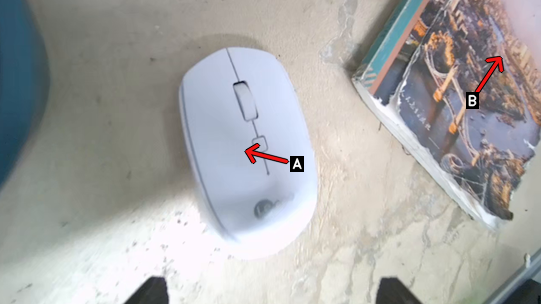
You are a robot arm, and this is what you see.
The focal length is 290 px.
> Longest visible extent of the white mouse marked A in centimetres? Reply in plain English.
Measured end to end, the white mouse marked A is approximately 9.1 cm.
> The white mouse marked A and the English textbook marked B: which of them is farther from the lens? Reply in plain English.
Comparing how far the white mouse marked A and the English textbook marked B are from the camera, the farther is the English textbook.
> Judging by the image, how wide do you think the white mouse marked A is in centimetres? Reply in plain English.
The breadth of the white mouse marked A is about 5.6 cm.
